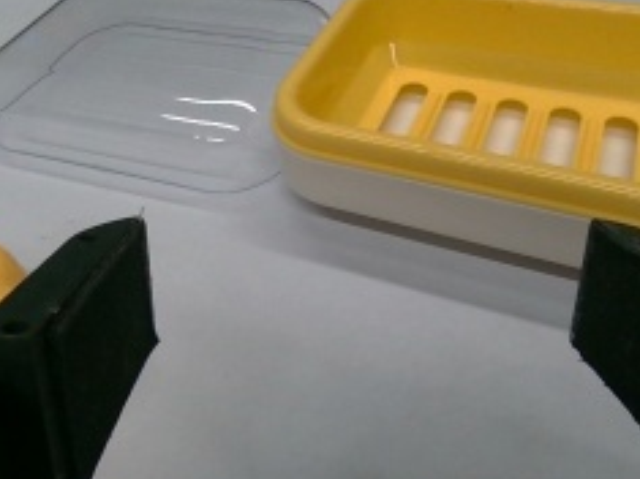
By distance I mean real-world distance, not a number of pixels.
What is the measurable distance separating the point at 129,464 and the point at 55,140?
0.139 meters

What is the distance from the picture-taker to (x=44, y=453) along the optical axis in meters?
0.067

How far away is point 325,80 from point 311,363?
9.1cm

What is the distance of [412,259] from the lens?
0.573 feet

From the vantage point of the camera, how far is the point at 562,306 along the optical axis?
161 mm

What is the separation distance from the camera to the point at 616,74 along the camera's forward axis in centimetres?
19.9

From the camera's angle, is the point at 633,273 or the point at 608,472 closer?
the point at 633,273

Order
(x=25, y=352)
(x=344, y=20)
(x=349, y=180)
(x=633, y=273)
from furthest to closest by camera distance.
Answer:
(x=344, y=20) → (x=349, y=180) → (x=633, y=273) → (x=25, y=352)

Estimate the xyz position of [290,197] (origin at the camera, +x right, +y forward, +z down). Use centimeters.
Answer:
(-1.0, 19.7, -1.4)

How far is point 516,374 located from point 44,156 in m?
0.182

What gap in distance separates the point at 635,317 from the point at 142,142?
0.184 metres

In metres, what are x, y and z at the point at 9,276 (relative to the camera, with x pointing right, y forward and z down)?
(-0.079, 0.148, 0.009)

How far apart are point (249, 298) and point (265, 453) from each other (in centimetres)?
4.6

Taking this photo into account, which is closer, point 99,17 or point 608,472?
point 608,472

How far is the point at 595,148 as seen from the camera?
188 millimetres

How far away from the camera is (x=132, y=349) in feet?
0.295

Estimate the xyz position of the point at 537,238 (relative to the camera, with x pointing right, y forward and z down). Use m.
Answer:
(0.056, 0.154, 0.000)

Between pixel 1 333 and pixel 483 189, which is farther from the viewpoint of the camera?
pixel 483 189

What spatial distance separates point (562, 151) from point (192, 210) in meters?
0.122

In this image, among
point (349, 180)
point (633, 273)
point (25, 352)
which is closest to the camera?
point (25, 352)

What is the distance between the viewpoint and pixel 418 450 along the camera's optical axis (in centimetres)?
13.9

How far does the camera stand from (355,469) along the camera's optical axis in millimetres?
137

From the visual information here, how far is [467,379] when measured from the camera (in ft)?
0.489
